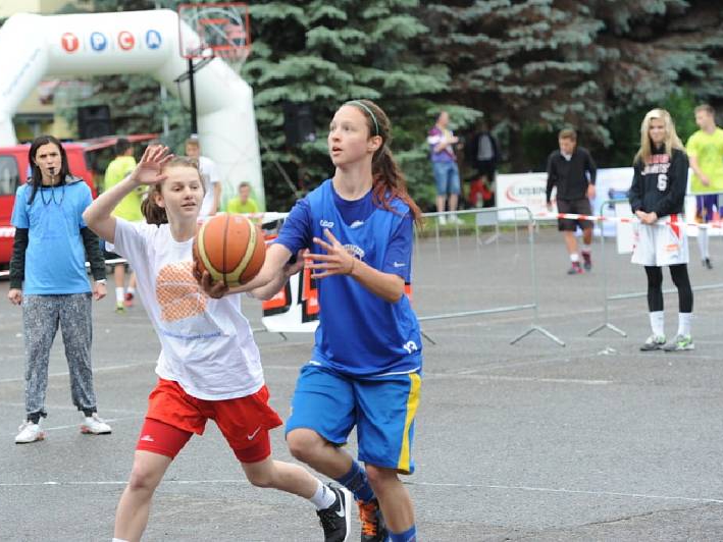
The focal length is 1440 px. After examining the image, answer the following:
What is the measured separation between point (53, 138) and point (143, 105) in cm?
2365

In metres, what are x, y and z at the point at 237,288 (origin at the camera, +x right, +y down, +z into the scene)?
(-0.47, 0.07, 5.49)

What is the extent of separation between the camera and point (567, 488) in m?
7.25

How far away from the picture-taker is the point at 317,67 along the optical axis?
30.0 meters

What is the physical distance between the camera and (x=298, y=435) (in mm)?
5525

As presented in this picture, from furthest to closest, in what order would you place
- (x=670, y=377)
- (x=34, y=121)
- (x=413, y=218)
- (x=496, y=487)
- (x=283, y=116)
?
(x=34, y=121) > (x=283, y=116) > (x=670, y=377) > (x=496, y=487) > (x=413, y=218)

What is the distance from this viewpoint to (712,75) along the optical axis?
36.7m

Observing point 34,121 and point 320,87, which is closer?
point 320,87

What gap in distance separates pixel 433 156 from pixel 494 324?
14.9 metres

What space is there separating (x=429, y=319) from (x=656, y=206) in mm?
3017

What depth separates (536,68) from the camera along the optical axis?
33397mm

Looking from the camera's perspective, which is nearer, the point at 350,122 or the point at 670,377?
the point at 350,122

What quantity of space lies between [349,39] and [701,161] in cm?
1315

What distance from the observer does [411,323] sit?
5.64 meters

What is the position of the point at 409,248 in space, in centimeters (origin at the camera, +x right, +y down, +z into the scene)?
(19, -9, 558)

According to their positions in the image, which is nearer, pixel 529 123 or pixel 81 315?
pixel 81 315

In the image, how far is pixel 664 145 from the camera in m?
12.1

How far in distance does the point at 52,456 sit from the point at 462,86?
2586 cm

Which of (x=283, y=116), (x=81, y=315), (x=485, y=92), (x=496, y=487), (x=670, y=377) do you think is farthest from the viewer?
(x=485, y=92)

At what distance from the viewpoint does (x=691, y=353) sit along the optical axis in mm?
12262

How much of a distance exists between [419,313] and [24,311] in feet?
23.5

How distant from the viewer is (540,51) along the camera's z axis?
34.6 m

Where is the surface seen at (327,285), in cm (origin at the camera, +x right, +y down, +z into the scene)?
(-13, 6, 555)
